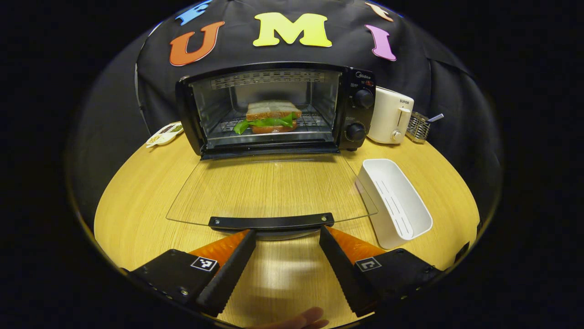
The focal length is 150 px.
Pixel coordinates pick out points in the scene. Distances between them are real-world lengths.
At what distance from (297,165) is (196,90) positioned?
9.17 inches

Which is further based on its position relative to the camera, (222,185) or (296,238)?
(222,185)

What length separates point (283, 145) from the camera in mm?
251

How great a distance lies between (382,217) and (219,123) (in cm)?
35.9

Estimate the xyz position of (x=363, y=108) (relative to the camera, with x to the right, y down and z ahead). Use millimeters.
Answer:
(119, -106, 196)

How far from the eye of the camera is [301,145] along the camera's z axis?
0.253 metres

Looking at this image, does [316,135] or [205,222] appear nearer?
[205,222]

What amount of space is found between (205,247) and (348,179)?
0.710 ft

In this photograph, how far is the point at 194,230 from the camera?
0.150 m

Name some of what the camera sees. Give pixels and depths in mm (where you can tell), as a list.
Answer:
- handle (271, 222): 143 mm
- oven (278, 108)

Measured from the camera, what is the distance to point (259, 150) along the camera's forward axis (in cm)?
25.6

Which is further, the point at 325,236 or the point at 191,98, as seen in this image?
the point at 191,98

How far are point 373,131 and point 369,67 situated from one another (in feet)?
1.551

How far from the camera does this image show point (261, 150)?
10.05 inches

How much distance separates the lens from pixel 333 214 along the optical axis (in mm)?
172

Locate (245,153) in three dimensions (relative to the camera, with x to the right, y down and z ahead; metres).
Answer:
(-0.080, -0.029, 0.252)

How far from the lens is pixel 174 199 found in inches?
7.34

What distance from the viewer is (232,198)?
197mm
